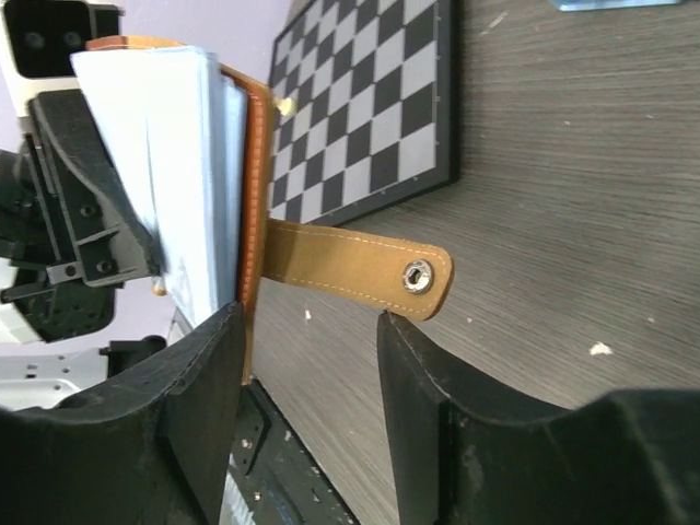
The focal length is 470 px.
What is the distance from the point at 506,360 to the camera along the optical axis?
28.1 cm

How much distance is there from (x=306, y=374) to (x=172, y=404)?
37.9cm

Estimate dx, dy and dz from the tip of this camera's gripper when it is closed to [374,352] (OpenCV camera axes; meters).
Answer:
(0.032, 0.054, 0.227)

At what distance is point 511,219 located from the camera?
0.300 m

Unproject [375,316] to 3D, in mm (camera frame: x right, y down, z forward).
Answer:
(20, 44, 383)

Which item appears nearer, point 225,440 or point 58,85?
point 225,440

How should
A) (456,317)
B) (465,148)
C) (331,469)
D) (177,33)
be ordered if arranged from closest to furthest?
(456,317)
(465,148)
(331,469)
(177,33)

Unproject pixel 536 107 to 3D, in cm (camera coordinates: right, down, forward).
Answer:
(11.6, -9.7, 30.3)

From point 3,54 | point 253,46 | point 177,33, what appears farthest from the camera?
point 253,46

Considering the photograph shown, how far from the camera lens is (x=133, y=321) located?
77.7 cm

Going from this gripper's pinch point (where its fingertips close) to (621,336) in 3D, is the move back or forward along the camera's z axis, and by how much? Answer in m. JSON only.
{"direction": "forward", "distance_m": 0.086}

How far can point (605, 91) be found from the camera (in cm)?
26.8

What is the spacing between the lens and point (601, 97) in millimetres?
269

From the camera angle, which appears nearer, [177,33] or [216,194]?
[216,194]

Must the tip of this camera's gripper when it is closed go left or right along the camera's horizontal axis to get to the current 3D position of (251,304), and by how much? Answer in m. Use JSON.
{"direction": "left", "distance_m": 0.020}

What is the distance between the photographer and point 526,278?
283 mm

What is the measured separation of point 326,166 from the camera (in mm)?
456

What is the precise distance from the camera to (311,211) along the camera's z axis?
463 mm

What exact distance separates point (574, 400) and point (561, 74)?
19.0 centimetres

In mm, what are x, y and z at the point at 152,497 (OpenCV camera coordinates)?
(-29, 34, 66)

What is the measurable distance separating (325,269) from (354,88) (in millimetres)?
341

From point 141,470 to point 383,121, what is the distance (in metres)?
0.368

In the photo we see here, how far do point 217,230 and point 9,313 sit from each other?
0.931 ft

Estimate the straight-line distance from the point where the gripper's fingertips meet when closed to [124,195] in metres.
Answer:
0.110

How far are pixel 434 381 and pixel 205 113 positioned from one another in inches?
3.55

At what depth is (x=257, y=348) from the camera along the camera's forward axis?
0.538 metres

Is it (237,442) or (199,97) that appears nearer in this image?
(199,97)
